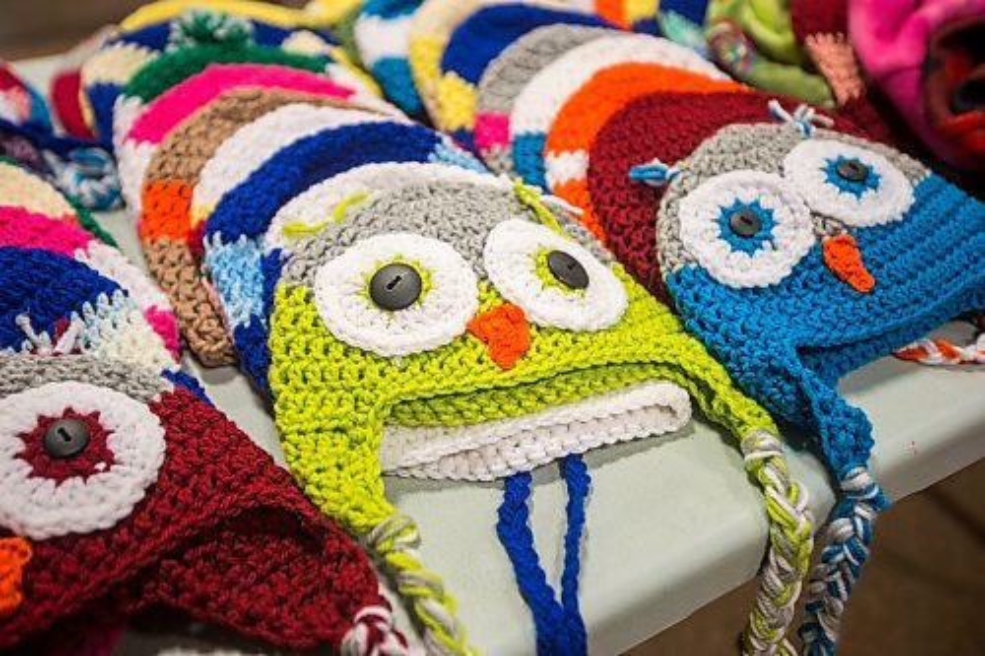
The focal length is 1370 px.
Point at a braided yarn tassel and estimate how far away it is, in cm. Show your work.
Position in the image: (420, 586)
Edge pixels: (383, 521), (458, 655)
Apparent size = √((458 - 383)² + (655 - 521)²) = 154 px
Actual size ≈ 7.0 cm
Distance = focal length × actual size / apparent size = 1370 × 7.0 / 154 = 62.3 cm
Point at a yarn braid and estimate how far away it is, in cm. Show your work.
Position in the image: (781, 546)
Edge pixels: (777, 438), (777, 653)
Apparent size = 653 - 438 = 215 px
Actual size ≈ 10.6 cm
Distance = focal length × actual size / apparent size = 1370 × 10.6 / 215 = 67.5 cm
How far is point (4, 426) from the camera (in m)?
0.615
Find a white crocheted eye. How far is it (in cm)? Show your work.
Position in the image: (396, 294)
Edge pixels: (316, 296), (477, 292)
Apparent size = √((477 - 316)² + (296 - 292)²) = 161 px
Actual size ≈ 8.0 cm
Distance = focal length × actual size / apparent size = 1370 × 8.0 / 161 = 68.1 cm
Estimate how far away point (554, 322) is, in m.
0.687
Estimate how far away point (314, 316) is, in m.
0.679
